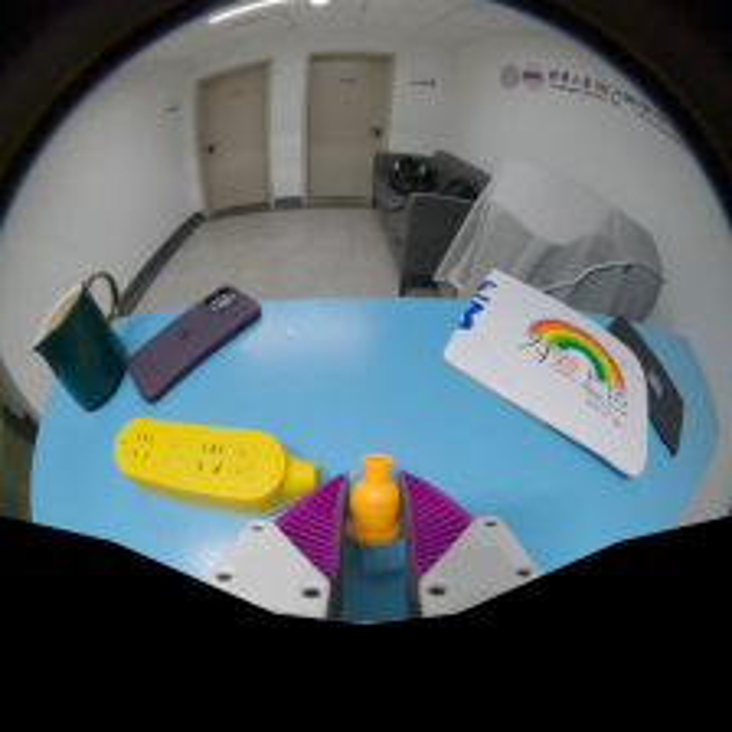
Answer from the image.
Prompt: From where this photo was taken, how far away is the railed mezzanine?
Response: This image doesn't seem to have a railed mezzanine in it.

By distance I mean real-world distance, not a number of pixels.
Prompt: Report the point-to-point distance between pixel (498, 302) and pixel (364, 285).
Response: ~1533mm

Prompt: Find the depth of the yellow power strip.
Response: ~162mm

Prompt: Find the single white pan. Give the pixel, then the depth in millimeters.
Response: I can't spot any single white pan.

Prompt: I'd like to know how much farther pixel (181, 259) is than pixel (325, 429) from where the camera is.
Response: ~1824mm

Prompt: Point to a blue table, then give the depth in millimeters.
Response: (361, 377), 257mm

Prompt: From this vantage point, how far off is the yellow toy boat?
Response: I can't find the yellow toy boat in this picture.

